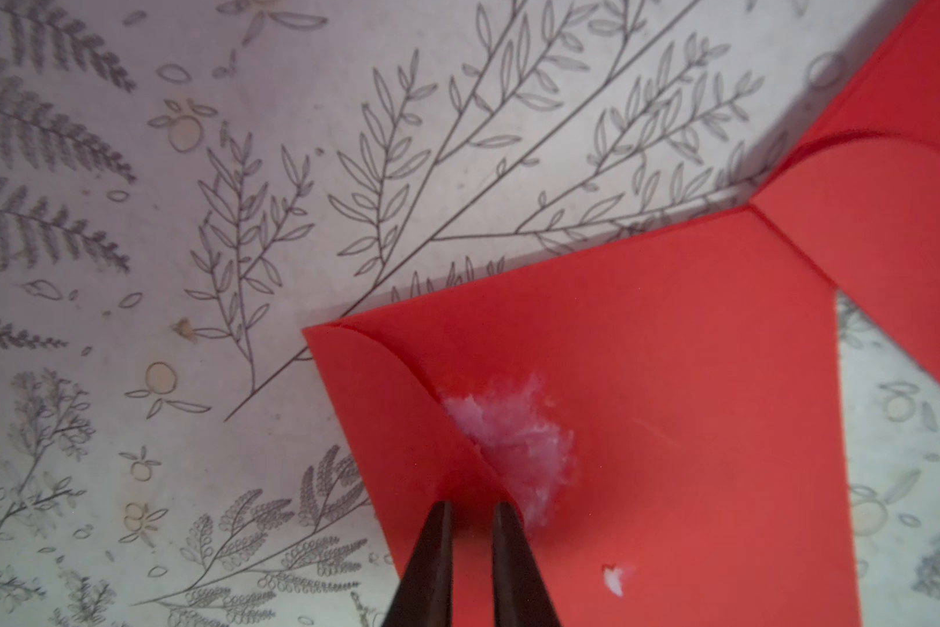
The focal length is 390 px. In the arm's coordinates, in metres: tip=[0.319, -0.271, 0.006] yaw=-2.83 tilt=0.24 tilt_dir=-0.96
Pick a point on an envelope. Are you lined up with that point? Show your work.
Envelope: at (613, 385)
Going straight down, the gripper lands at: (483, 516)
Gap right in the picture ≈ 0.028 m
Gap up in the picture ≈ 0.035 m
Picture right, in the arm's axes = (cos(yaw), sin(yaw)) = (cos(-2.83), sin(-2.83)) = (-0.952, -0.307)
Picture up, in the arm's axes = (-sin(yaw), cos(yaw)) = (0.307, -0.952)
Move = gap right * picture right + gap up * picture up = 0.028 * (-0.952, -0.307) + 0.035 * (0.307, -0.952) = (-0.016, -0.042) m
Goal = tip + move = (0.319, -0.271) + (-0.016, -0.042) = (0.303, -0.313) m
Distance to move = sqrt((-0.016)^2 + (-0.042)^2) = 0.045 m
Lined up (within 0.02 m)? 0.045 >= 0.02, so no
